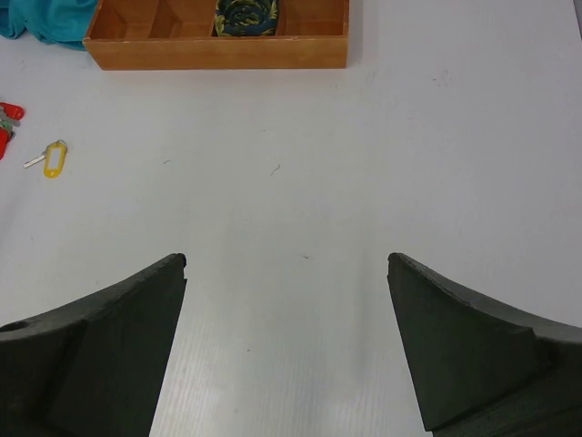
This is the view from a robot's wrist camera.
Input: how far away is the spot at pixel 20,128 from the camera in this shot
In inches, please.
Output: It's about 18.6 inches away.
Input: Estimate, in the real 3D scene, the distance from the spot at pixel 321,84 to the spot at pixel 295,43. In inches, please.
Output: Close to 2.3 inches.
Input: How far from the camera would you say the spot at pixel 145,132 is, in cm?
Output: Roughly 45.3 centimeters from the viewpoint.
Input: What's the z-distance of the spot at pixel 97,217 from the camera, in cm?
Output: It's roughly 41.3 centimeters from the lens.
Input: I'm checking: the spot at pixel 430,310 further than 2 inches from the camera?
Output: Yes.
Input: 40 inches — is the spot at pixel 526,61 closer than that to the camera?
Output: Yes.
